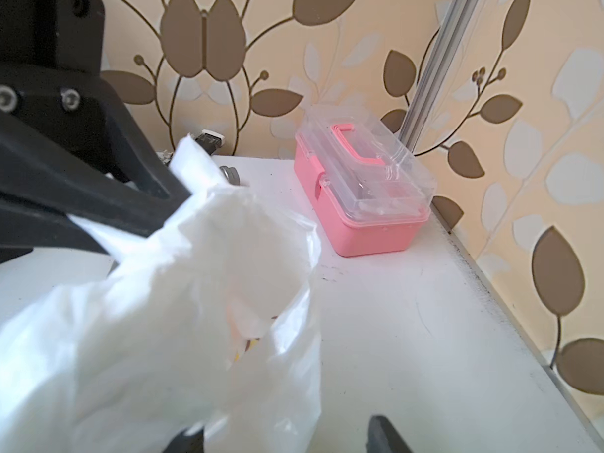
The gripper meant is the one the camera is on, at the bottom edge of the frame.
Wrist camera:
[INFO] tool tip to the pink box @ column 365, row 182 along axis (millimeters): 420
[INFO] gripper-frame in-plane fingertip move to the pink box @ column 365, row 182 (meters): right: 0.118, down: 0.049
